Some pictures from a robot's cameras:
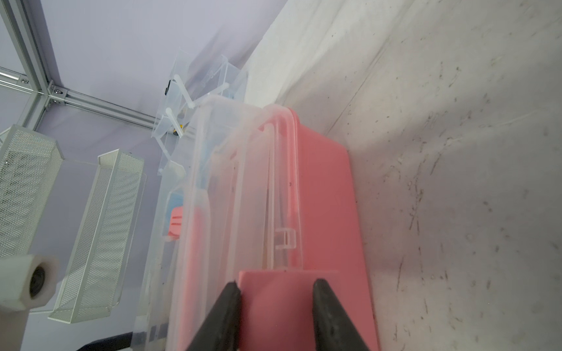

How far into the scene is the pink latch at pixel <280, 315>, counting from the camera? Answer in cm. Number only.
8.5
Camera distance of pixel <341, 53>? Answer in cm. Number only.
23.7
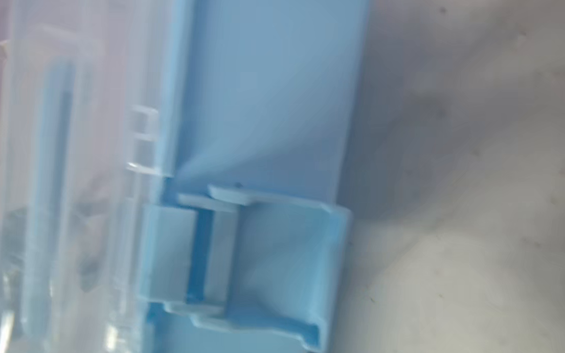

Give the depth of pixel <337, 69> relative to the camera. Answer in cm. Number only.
11.2
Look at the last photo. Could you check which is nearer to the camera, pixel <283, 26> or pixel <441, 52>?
pixel <283, 26>
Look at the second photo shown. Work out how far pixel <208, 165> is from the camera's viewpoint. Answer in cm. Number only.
10.1
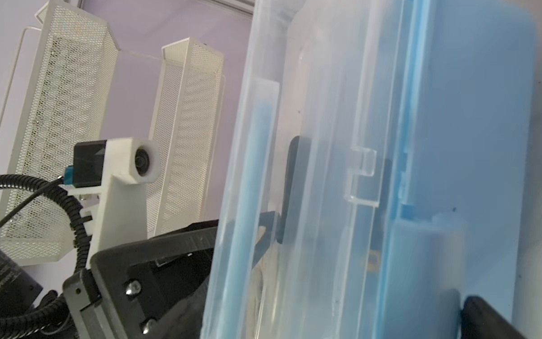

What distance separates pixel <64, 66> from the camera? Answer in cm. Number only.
50.0
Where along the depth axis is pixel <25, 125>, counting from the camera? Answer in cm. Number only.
49.1
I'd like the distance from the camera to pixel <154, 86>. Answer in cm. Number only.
61.6
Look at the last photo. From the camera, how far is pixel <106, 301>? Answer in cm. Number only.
18.3
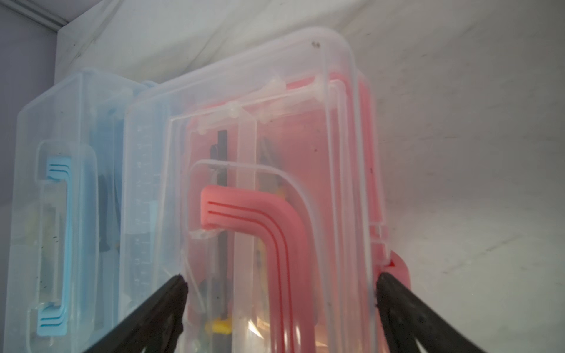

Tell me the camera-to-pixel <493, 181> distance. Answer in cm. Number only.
15.0
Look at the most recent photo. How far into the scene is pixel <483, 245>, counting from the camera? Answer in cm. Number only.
14.9
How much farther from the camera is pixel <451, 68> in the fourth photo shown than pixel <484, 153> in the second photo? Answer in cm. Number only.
2.3
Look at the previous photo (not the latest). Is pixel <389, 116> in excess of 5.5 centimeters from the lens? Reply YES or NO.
YES.
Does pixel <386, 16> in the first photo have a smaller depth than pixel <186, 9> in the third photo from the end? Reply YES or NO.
NO.
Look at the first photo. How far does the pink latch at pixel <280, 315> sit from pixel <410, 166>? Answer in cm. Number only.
12.8
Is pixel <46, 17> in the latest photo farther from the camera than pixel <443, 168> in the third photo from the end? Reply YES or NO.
YES.
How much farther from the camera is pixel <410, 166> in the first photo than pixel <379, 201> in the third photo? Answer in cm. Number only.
6.5
